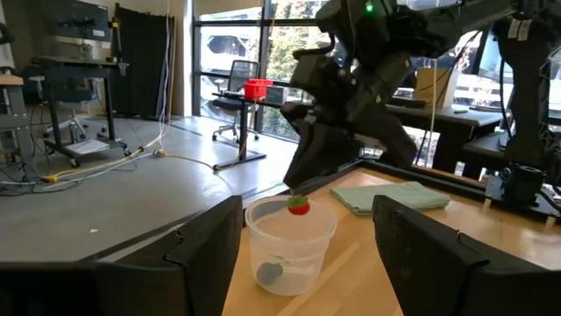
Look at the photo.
Operator: Depth to the small red strawberry located at (298, 204), please. (in inches) Just the number.
Robot: 14.5
